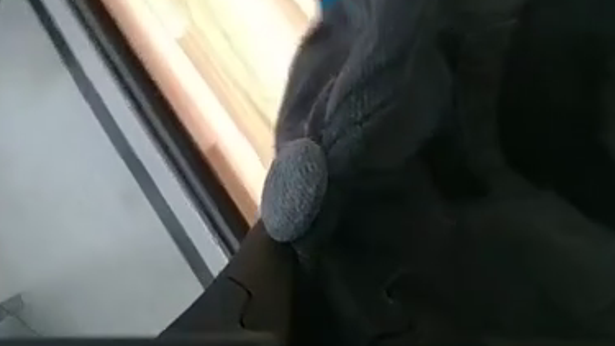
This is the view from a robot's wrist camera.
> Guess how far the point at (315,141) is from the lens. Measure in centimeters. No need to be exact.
9 centimeters.
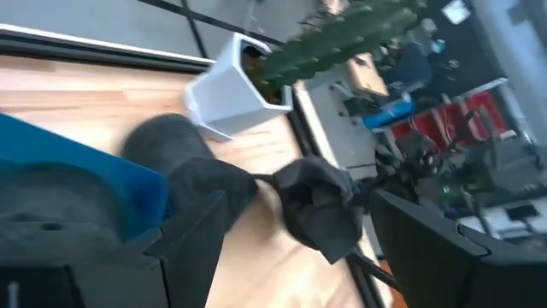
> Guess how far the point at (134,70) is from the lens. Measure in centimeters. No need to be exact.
43 centimeters.
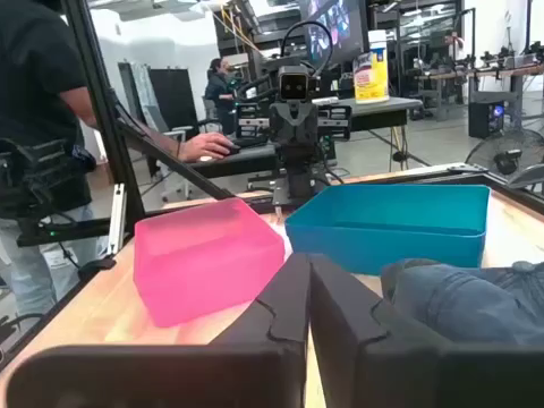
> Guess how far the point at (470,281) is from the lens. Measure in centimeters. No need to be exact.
27 centimeters.
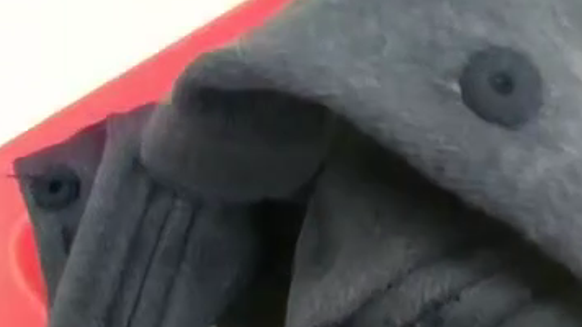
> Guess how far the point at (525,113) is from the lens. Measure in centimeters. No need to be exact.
8 centimeters.
